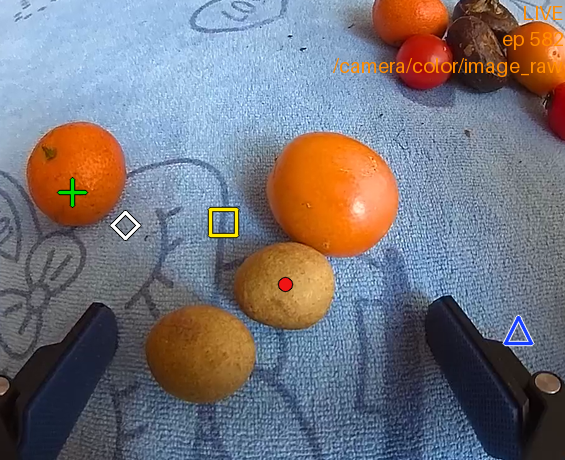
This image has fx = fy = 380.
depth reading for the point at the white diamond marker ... 13.4 centimetres
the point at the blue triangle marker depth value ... 10.7 centimetres
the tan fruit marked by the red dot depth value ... 10.1 centimetres
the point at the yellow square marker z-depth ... 13.2 centimetres
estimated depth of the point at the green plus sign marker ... 11.5 centimetres
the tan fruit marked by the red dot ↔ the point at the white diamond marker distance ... 6.9 centimetres
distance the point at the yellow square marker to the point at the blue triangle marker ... 10.9 centimetres
